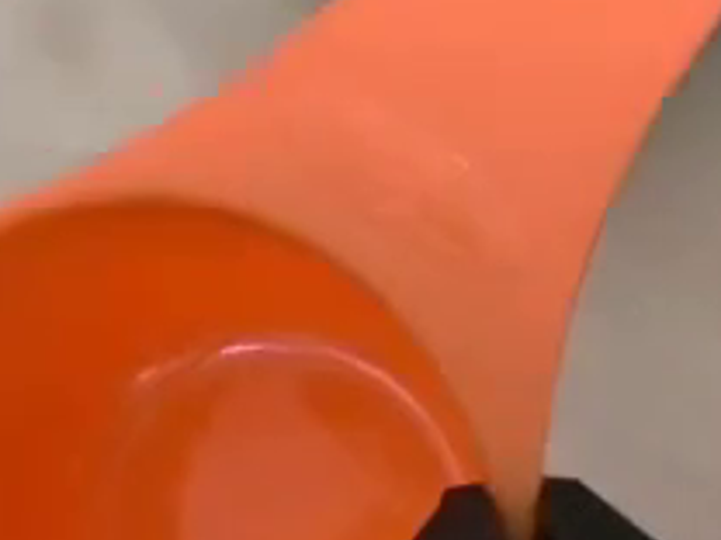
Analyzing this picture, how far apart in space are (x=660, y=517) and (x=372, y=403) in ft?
0.404

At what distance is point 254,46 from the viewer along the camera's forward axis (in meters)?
0.321

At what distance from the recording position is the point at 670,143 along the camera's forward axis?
28.6 centimetres

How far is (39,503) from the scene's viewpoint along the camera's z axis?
5.33 inches

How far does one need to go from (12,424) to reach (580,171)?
0.072 metres

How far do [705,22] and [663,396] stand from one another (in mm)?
151

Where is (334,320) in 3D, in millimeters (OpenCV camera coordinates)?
(-3, 6, 133)

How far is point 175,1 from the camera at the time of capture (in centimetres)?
33.4

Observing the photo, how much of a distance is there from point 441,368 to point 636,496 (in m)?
0.149

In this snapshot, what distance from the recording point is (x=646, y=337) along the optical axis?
25.8 cm

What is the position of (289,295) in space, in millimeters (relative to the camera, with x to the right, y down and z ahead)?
(-8, 3, 131)

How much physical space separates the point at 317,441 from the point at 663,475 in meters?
0.128

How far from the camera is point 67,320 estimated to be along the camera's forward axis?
13.0 centimetres

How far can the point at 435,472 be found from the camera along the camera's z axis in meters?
0.132

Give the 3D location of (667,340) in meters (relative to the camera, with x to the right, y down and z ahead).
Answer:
(0.071, 0.017, 0.257)

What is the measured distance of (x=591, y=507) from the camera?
0.317 feet

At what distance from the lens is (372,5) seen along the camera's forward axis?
0.378ft
